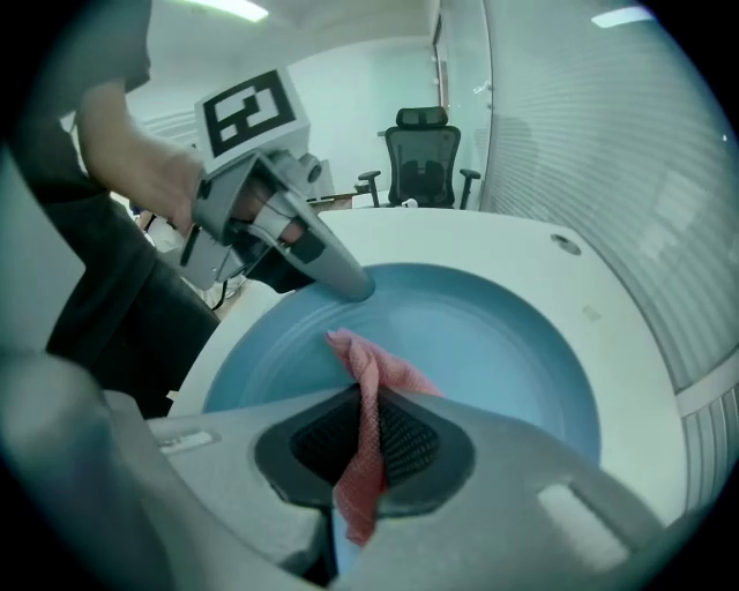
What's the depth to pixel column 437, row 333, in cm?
12.9 cm.

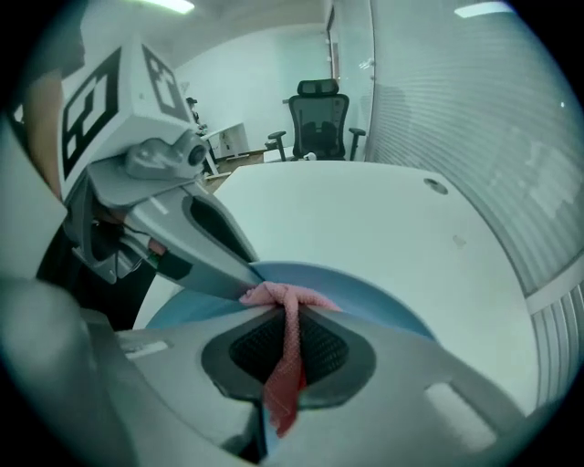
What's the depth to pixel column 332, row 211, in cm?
19.8 cm.

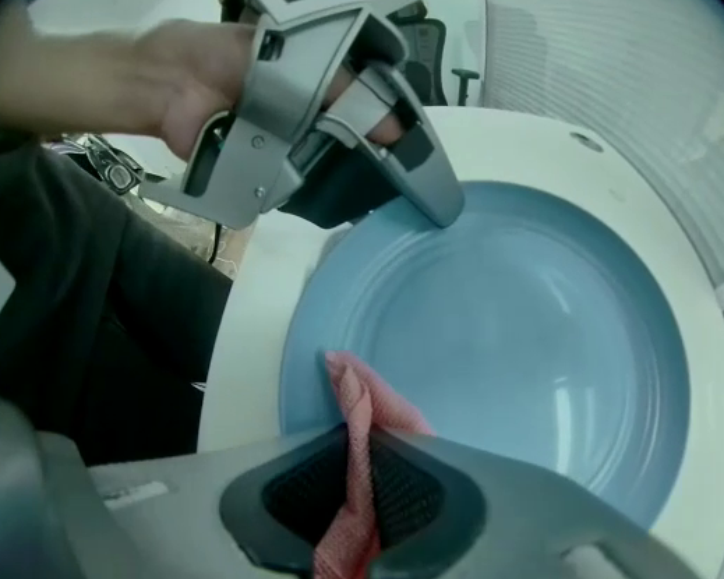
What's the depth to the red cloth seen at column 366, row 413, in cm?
9.8 cm.

